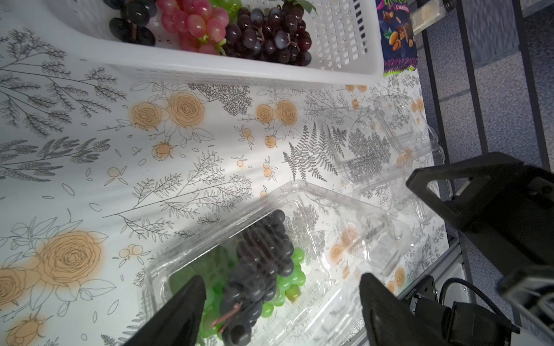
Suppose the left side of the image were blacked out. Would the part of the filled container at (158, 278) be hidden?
Yes
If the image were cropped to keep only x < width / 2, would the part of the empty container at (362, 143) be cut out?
Yes
